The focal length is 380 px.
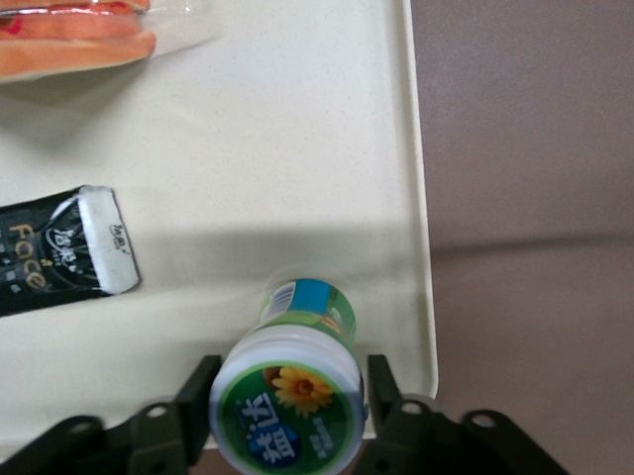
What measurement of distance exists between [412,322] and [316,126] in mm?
114

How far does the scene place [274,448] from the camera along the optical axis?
128 mm

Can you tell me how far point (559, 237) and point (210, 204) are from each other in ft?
0.59

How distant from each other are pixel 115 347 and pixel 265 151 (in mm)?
143

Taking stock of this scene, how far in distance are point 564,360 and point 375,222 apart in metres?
0.13

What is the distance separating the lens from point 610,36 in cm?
17.4

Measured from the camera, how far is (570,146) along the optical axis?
0.18m

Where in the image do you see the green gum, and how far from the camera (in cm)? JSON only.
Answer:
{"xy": [286, 416], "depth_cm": 12.6}

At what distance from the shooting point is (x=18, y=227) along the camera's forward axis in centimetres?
17.7

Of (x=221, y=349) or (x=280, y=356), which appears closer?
(x=280, y=356)

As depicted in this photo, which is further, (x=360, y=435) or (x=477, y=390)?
(x=477, y=390)

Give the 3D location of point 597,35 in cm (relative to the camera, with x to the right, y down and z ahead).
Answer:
(12.8, -9.4, 17.5)

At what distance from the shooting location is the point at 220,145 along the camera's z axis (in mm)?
193

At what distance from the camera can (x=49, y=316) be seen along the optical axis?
0.22 m

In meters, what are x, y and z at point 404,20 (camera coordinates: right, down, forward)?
(0.039, -0.102, 0.176)

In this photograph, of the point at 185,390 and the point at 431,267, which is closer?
the point at 185,390

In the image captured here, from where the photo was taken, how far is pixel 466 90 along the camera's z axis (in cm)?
18.3

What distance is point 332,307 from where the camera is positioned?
18.2 cm
